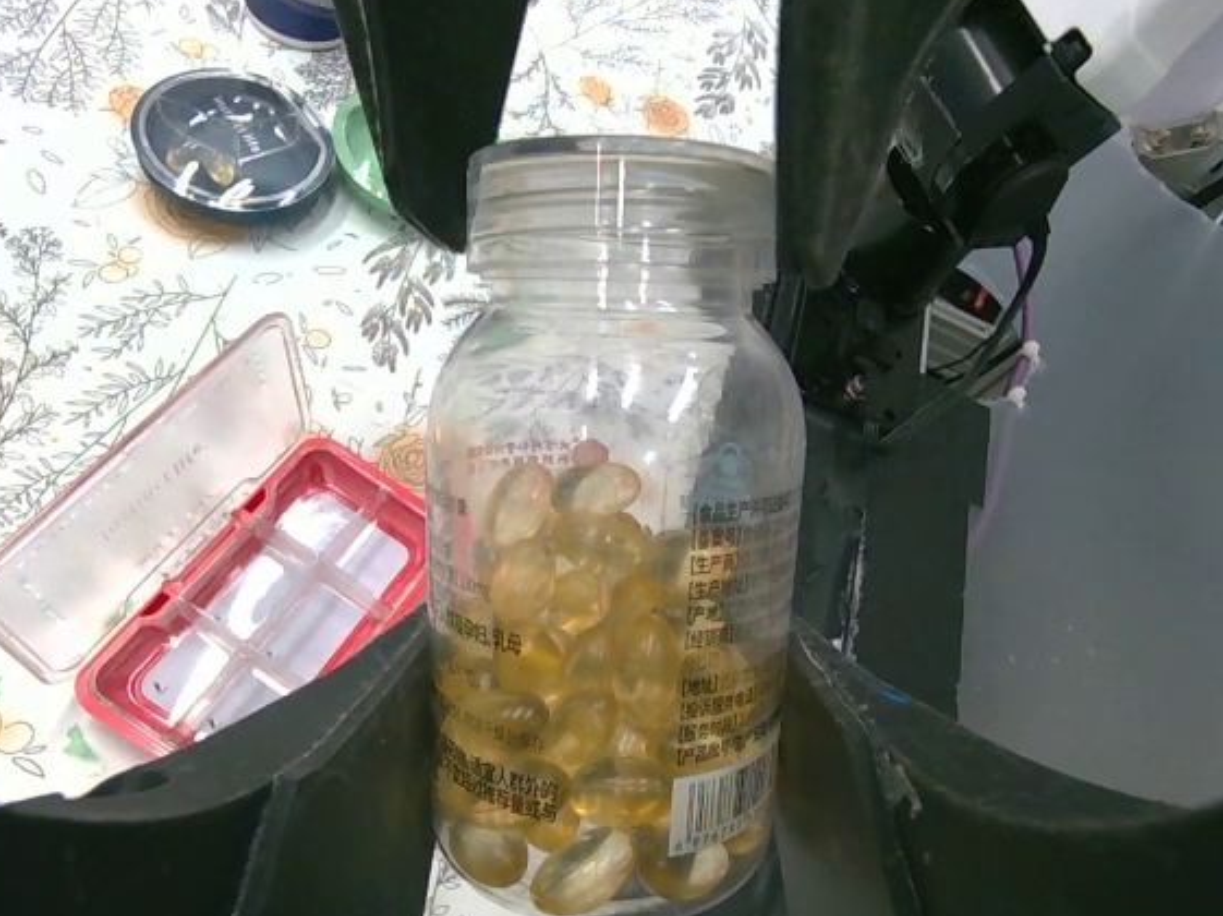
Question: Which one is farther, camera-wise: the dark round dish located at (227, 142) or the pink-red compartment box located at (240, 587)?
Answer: the dark round dish

